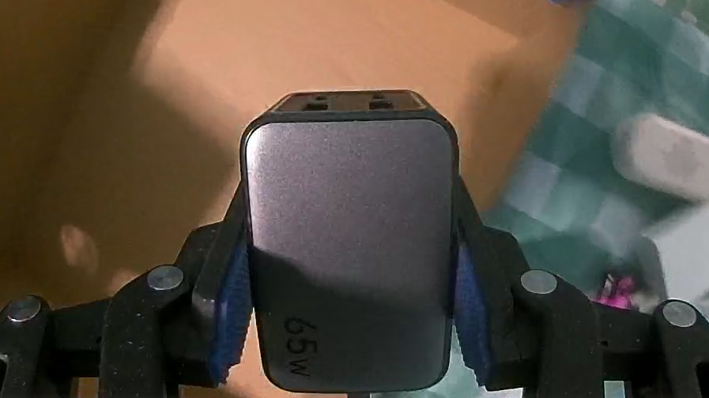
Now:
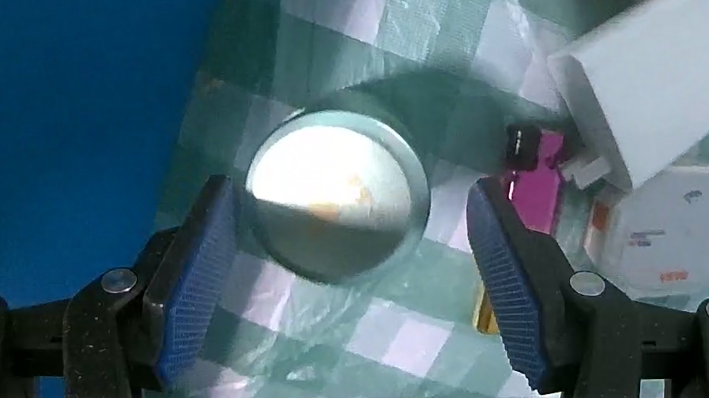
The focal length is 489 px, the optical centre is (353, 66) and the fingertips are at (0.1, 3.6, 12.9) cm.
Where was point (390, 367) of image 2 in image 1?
out of view
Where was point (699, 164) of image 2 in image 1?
[708, 300]
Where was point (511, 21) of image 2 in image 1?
[618, 208]
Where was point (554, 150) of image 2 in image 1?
[626, 286]
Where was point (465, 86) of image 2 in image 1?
[583, 247]
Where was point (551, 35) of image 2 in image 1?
[638, 217]
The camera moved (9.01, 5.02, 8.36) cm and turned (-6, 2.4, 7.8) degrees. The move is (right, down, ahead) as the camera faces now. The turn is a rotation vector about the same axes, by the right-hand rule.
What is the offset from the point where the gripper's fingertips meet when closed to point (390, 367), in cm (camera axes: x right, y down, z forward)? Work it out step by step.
Same point in image 1: out of view, so can't triangulate
Estimated depth ≈ 17.1 cm
Right of the camera ≈ 1.5 cm
Down from the camera ≈ 12.3 cm
Offset = (right, down, depth) − fingertips = (1.5, 12.3, 17.1) − (0.1, 3.6, 12.9) = (1.4, 8.7, 4.2) cm
Would closing now pinch that exact spot? no
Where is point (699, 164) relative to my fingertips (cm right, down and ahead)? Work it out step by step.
Same point in image 1: (708, 300)
Lens distortion: too large to triangulate
Estimated depth ≈ 14.2 cm
Right of the camera ≈ 12.6 cm
Down from the camera ≈ 3.6 cm
Offset = (right, down, depth) − fingertips = (12.6, 3.6, 14.2) − (0.1, 3.6, 12.9) = (12.5, 0.0, 1.3) cm
Would closing now pinch that exact spot? no
